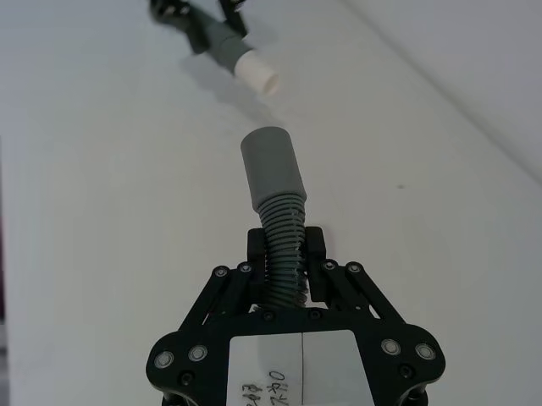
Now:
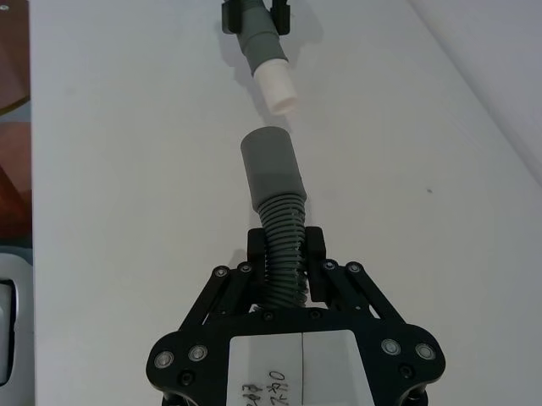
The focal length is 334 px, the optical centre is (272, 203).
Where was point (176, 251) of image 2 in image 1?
[90, 363]
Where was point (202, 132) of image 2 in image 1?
[92, 225]
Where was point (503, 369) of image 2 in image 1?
[458, 339]
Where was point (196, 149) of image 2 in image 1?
[89, 245]
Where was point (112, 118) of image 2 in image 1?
out of view
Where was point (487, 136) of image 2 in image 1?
[370, 123]
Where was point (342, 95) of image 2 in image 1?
[223, 136]
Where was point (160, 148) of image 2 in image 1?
[50, 259]
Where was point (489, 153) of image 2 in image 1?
[377, 138]
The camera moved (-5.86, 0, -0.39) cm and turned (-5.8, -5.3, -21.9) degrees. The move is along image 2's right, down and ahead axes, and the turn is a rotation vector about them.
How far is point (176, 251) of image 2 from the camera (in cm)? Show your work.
Match in image 1: (90, 363)
Lens distortion: small
Without the rotation = (90, 363) rotated by (5.8, 5.3, 21.9) degrees = (96, 251)
Parallax in x = 96 - 176 = -80 px
Pixels from centre = 96 - 272 = -176 px
Depth = (focal length * move right - pixels from centre * move ahead) / parallax = (334 * (-5.86) - (-176) * (-0.39)) / (-80) = (-1957.24 - 68.64) / (-80) = -2025.88 / (-80) = 25.3 cm
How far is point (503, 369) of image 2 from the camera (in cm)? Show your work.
Match in image 1: (458, 339)
Lens distortion: small
Without the rotation = (458, 339) rotated by (5.8, 5.3, 21.9) degrees = (431, 372)
Parallax in x = 431 - 503 = -72 px
Pixels from centre = 431 - 272 = 159 px
Depth = (focal length * move right - pixels from centre * move ahead) / parallax = (334 * (-5.86) - 159 * (-0.39)) / (-72) = (-1957.24 - (-62.01)) / (-72) = -1895.23 / (-72) = 26.3 cm
